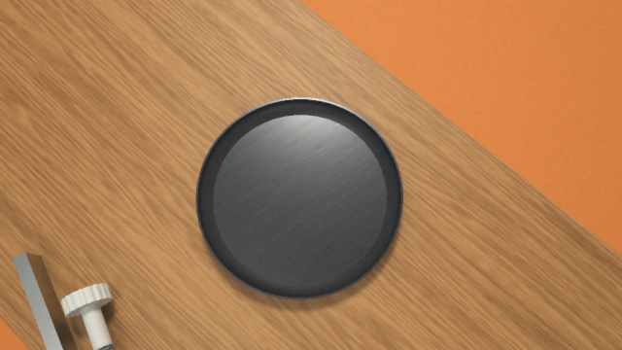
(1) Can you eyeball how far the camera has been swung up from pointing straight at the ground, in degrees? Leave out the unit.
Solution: 15
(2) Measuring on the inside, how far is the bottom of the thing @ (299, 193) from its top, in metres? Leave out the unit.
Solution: 0.008
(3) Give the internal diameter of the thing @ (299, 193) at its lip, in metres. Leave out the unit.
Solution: 0.136
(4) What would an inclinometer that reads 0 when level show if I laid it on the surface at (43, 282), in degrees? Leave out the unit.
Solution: 90
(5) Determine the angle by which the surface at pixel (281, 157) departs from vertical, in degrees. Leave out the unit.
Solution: 90
